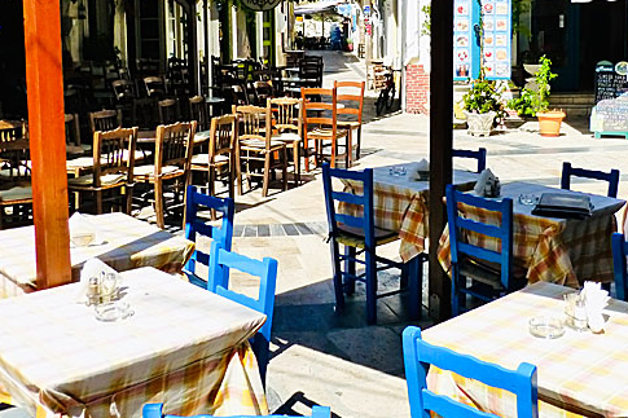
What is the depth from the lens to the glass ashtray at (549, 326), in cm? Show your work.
Edge pixels: (528, 326), (565, 328)
Physical size across the line of sight ≈ 12.6 cm
Apparent size = √((565 − 528)² + (328 − 326)²) = 37 px
Focal length ≈ 850 px
Distance = focal length × physical size / apparent size = 850 × 12.6 / 37 = 289.5 cm
